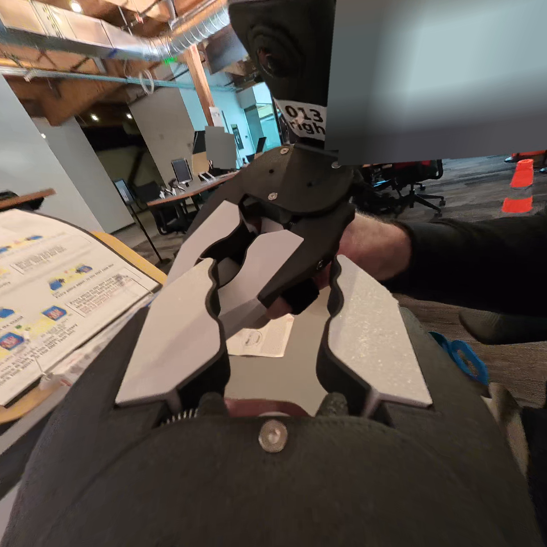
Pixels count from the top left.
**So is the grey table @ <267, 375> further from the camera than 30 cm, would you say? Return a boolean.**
true

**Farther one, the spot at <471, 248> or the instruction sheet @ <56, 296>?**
instruction sheet @ <56, 296>

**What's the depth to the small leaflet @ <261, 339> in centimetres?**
54.5

